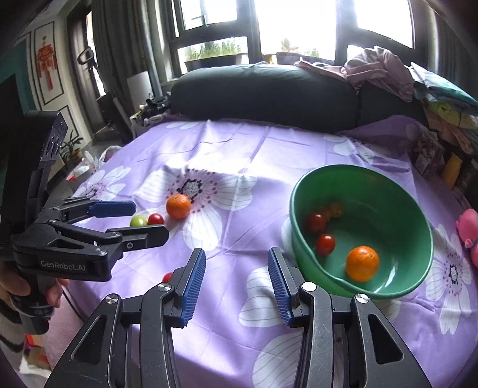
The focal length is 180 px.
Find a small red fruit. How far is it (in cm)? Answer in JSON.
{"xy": [316, 223], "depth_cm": 24.0}
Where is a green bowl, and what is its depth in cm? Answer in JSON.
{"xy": [382, 218], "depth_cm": 22.8}
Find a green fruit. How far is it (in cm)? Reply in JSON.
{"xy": [138, 220], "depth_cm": 26.6}
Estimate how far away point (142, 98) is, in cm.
99.0
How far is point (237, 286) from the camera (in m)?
0.196
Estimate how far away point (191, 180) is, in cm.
33.6
